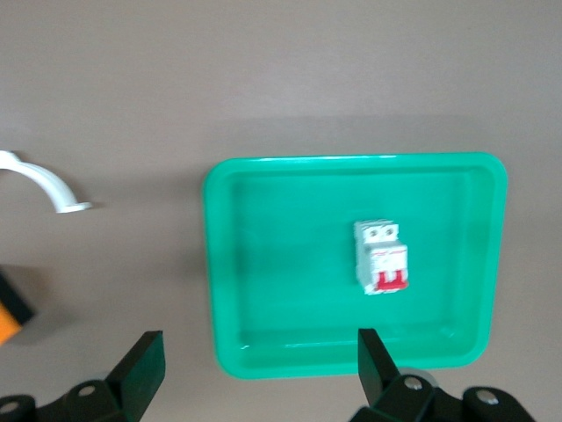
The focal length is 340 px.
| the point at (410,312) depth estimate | 43.1 centimetres |
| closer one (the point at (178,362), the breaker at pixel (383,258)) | the breaker at pixel (383,258) |
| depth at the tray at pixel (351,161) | 35.9 centimetres |
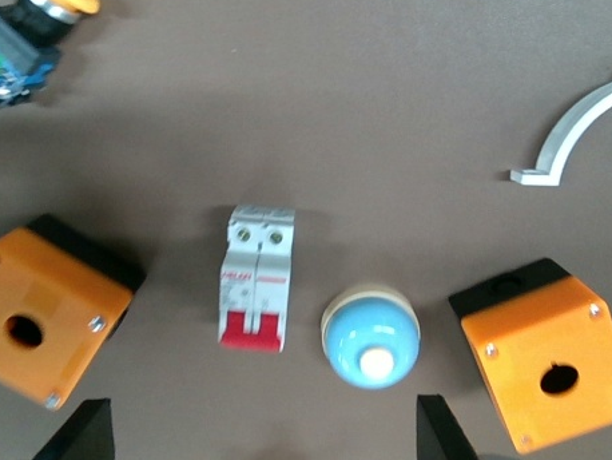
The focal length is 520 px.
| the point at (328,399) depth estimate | 36.7 centimetres |
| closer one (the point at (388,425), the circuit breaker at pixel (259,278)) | the circuit breaker at pixel (259,278) |
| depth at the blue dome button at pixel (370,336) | 30.8 centimetres |
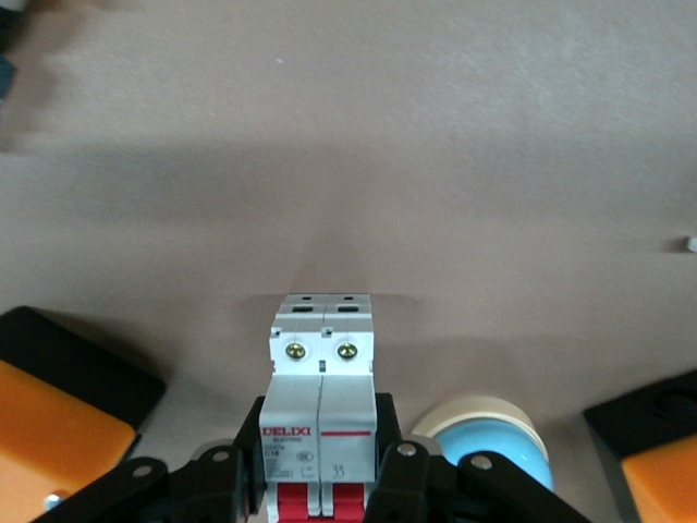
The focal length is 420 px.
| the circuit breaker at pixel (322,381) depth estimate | 14.3 centimetres |
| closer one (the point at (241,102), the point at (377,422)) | the point at (377,422) |
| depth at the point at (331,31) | 15.4 centimetres |
